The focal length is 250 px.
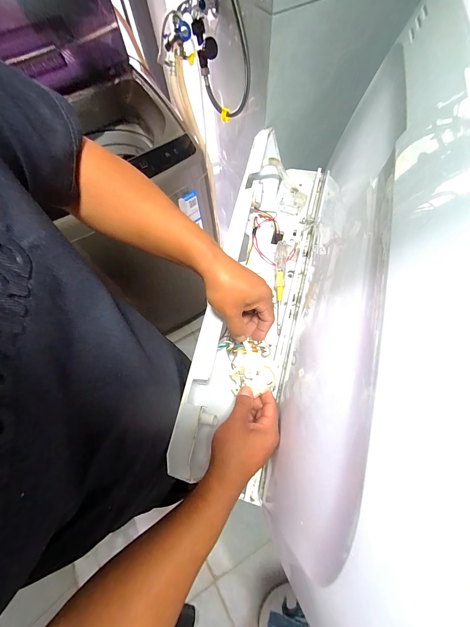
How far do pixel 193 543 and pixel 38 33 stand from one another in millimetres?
1064

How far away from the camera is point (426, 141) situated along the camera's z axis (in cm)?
57.9

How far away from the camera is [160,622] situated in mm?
213

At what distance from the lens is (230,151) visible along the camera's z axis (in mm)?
811

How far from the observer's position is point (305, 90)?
59.0cm

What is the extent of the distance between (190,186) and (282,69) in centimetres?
33.9

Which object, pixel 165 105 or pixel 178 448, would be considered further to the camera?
pixel 165 105

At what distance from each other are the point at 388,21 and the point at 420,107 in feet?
0.612

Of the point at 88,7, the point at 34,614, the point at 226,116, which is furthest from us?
the point at 88,7

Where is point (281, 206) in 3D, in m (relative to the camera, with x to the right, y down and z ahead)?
(0.114, -0.260, 0.598)

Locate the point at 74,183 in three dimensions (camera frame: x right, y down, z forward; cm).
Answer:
(-17.1, -13.7, 26.0)

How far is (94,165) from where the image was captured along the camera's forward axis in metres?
0.263

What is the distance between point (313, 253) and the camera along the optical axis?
51.7 cm

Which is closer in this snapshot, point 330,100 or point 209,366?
point 209,366

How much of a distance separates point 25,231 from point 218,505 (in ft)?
1.026

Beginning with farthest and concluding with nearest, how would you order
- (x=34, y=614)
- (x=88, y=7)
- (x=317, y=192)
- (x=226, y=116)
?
1. (x=88, y=7)
2. (x=226, y=116)
3. (x=317, y=192)
4. (x=34, y=614)

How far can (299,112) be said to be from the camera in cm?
63.3

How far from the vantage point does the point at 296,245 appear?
50.3 centimetres

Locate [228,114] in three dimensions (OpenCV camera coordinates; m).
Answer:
(-0.018, -0.514, 0.634)

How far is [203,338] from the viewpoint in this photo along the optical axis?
0.368 metres

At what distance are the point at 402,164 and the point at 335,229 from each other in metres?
0.273

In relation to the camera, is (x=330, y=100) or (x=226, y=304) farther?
(x=330, y=100)

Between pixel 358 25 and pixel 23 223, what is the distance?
2.344ft
